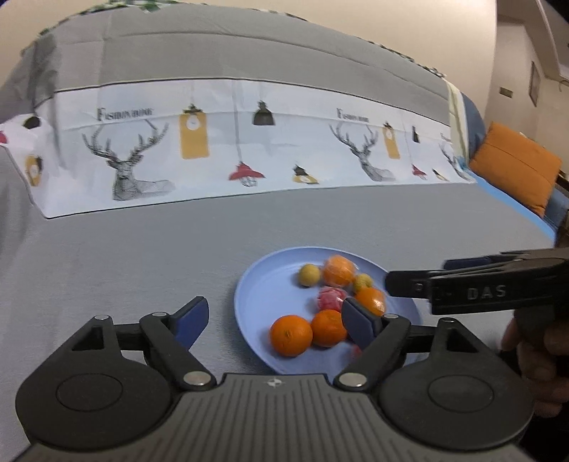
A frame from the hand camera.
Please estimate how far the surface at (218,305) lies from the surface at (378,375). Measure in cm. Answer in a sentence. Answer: The surface at (218,305) and the surface at (378,375) are 23.0 cm apart.
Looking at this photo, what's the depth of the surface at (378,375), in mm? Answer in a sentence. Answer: The range from the camera to the surface at (378,375) is 61 mm.
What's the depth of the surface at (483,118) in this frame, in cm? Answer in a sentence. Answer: The surface at (483,118) sits 140.2 cm from the camera.
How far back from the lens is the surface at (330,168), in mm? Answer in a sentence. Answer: Looking through the camera, the surface at (330,168) is about 657 mm away.
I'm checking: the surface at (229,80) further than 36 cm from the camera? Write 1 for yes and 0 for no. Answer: 1
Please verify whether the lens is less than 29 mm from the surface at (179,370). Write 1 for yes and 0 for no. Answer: 0
